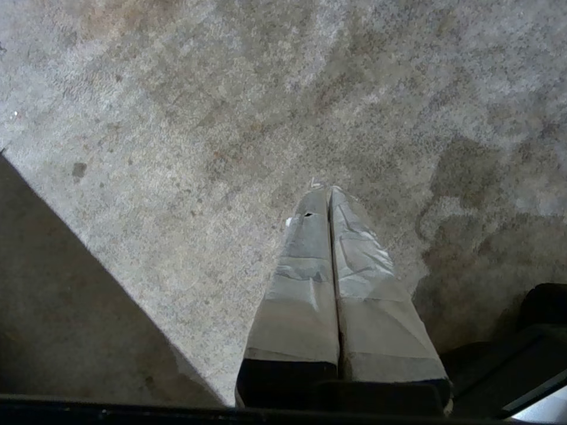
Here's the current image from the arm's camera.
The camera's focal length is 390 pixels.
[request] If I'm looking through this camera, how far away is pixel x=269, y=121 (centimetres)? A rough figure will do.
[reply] 52
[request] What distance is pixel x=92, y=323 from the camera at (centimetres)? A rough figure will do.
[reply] 57
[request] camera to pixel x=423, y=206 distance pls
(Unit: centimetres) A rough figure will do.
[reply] 52
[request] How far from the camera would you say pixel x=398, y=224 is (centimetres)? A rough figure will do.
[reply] 53
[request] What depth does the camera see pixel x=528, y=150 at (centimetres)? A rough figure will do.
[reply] 50
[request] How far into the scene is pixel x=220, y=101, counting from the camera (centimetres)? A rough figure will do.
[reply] 52
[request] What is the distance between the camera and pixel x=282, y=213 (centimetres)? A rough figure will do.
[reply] 53
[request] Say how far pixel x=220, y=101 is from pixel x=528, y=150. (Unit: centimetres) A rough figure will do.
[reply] 42
